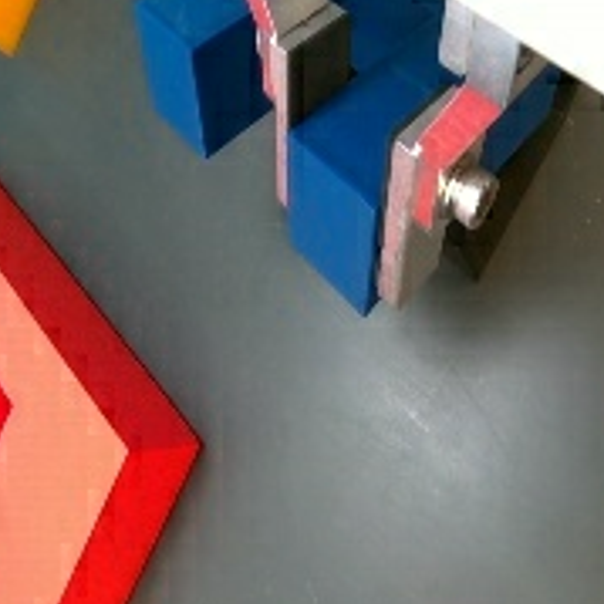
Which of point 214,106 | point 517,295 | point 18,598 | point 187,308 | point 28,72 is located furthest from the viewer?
point 28,72

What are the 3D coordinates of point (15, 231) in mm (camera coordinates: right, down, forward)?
(-160, -30, 301)

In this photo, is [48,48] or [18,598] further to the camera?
[48,48]

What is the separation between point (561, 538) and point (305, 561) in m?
0.105

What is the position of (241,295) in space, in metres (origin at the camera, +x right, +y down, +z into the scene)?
(-0.029, -0.002, 0.259)

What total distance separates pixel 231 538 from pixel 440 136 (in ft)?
0.599

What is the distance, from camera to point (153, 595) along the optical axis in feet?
0.856

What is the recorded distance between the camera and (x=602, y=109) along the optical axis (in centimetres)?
20.0

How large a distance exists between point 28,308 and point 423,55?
191 millimetres

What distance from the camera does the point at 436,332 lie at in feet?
0.711

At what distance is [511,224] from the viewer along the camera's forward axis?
8.23 inches

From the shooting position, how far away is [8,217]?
0.309 m

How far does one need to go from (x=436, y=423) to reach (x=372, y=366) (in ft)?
0.107

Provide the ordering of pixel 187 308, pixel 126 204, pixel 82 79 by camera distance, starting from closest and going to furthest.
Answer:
pixel 187 308 < pixel 126 204 < pixel 82 79

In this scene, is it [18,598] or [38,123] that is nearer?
[18,598]

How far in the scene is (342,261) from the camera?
0.148 metres

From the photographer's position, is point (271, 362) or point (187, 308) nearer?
point (271, 362)

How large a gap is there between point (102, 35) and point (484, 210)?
0.275 meters

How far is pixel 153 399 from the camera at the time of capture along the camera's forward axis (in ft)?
0.842

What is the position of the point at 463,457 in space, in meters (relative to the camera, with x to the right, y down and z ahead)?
(0.065, 0.046, 0.207)

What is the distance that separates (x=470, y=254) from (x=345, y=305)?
0.199ft

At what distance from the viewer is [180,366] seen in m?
0.269

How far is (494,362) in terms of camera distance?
0.676 ft
